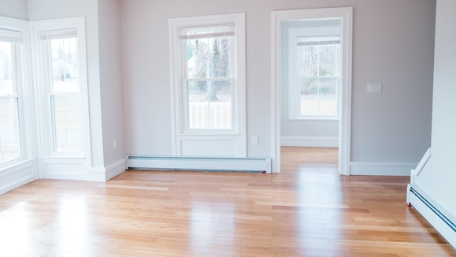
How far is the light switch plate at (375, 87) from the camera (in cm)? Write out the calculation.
Edges: (367, 87), (382, 87)
Real span ≈ 19.5 cm
Span in the image = 382 − 367 = 15 px
Focal length ≈ 300 px
Distance = focal length × real span / span in the image = 300 × 19.5 / 15 = 390.0 cm
